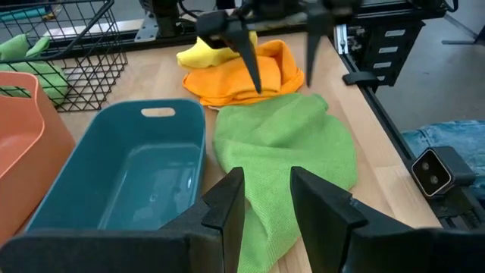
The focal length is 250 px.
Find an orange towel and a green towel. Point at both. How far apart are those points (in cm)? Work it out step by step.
Orange towel: pixel (221, 83), depth ≈ 42.7 cm
Green towel: pixel (278, 133), depth ≈ 32.5 cm
Difference in the image plane ≈ 12.4 cm
Depth difference = 42.7 - 32.5 = 10.2 cm
Straight-line distance = √(difference in the image plane² + depth difference²) = √(12.4² + 10.2²) = 16.1 cm
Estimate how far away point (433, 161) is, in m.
0.281
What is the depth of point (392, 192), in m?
0.307
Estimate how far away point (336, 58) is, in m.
0.524
